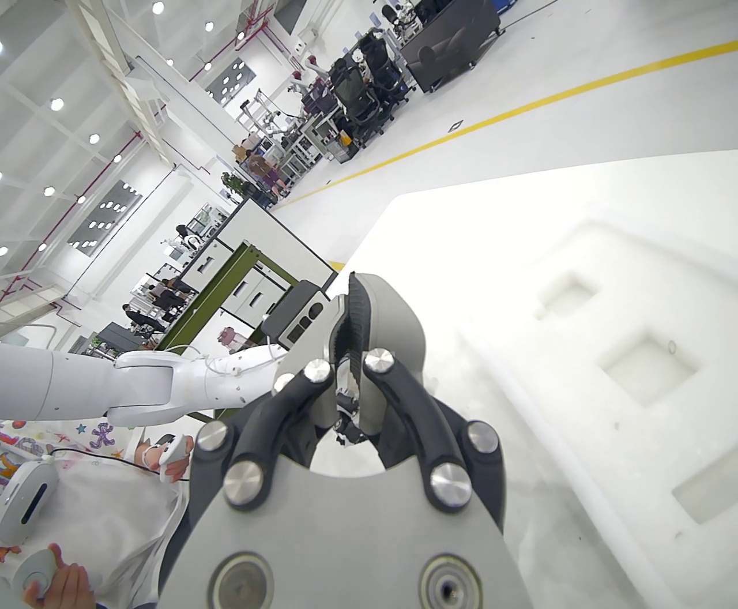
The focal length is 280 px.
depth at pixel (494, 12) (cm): 289
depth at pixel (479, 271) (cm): 40
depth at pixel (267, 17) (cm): 558
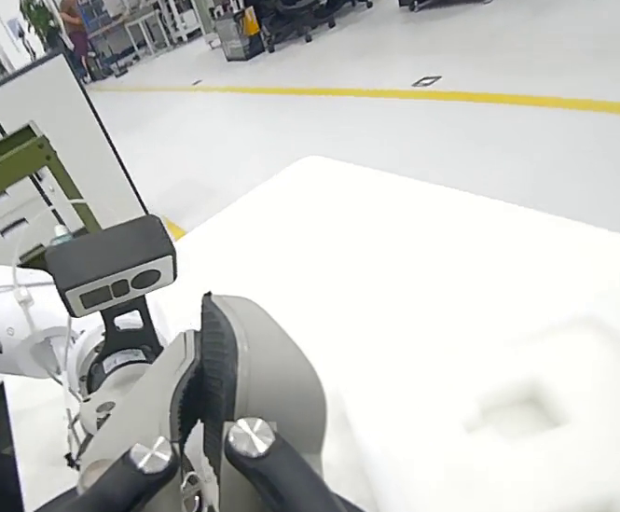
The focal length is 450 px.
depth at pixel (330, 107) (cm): 287
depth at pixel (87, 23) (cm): 542
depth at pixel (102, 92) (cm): 562
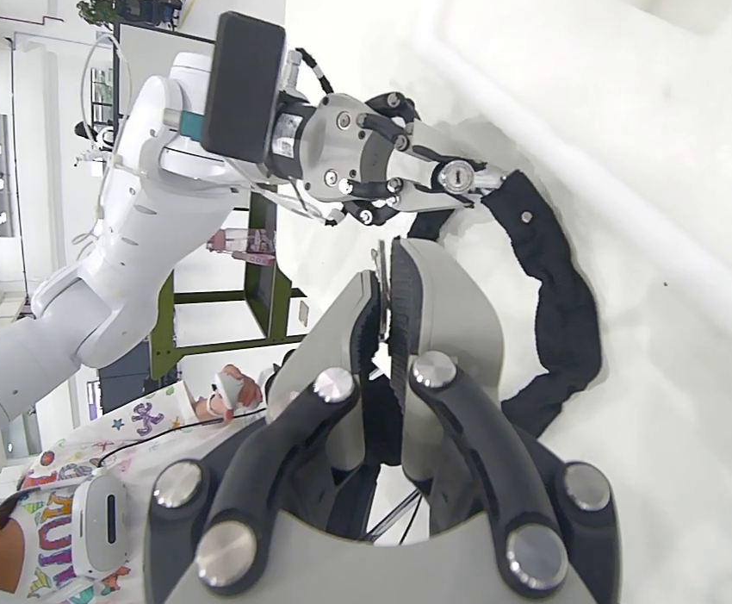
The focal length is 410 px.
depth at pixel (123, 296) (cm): 44
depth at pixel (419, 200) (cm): 26
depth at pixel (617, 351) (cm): 22
